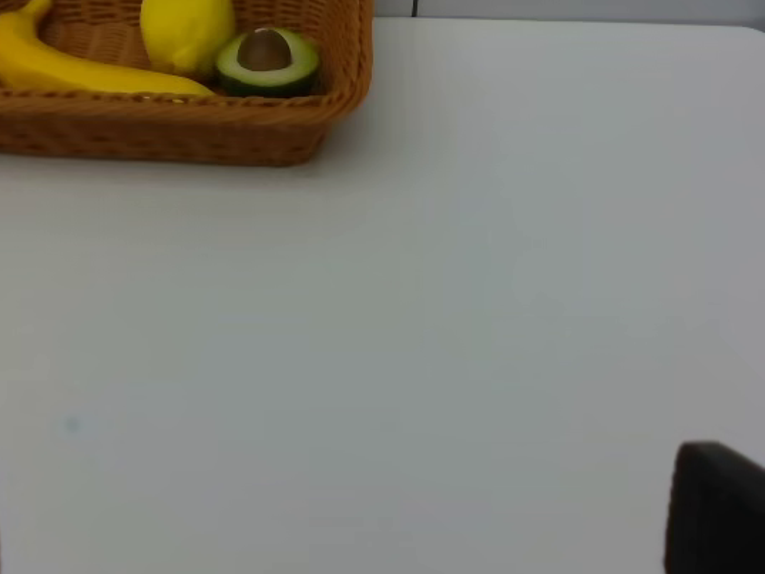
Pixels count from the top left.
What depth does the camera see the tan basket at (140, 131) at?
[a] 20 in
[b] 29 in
a
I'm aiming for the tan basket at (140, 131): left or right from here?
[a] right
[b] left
b
